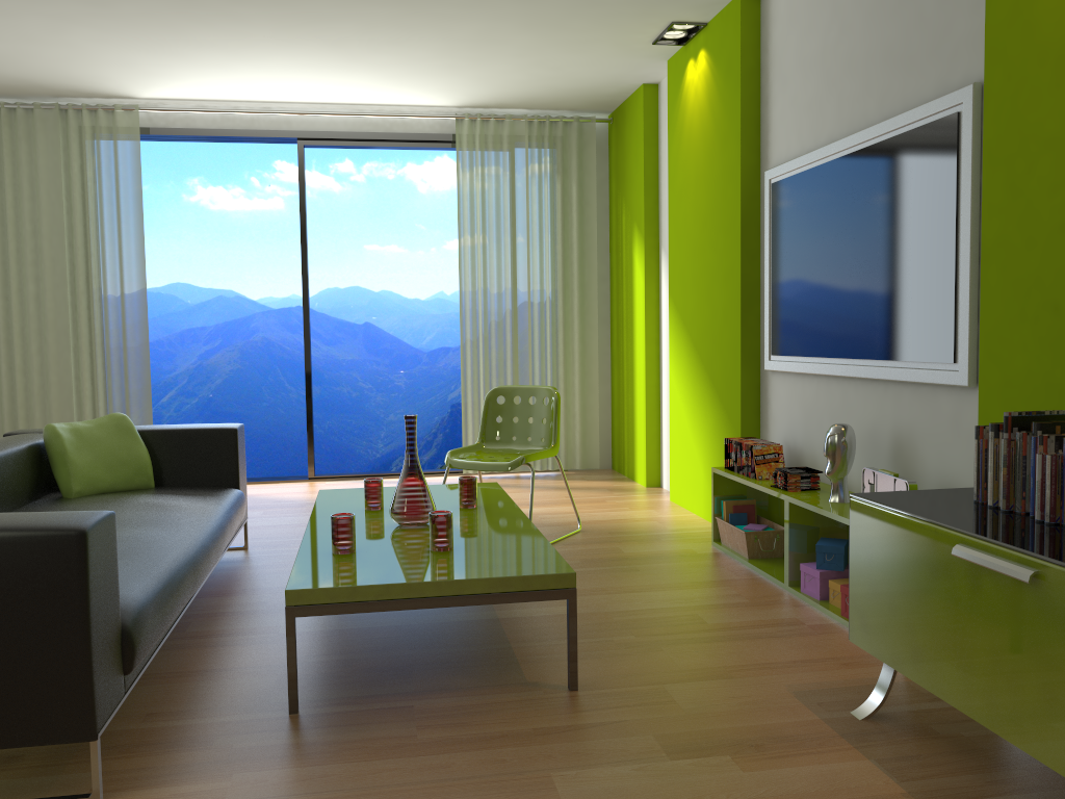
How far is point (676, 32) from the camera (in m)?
4.904
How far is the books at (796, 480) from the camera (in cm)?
379.8
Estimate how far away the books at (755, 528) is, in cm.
417.6
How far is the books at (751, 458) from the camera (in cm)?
419.7
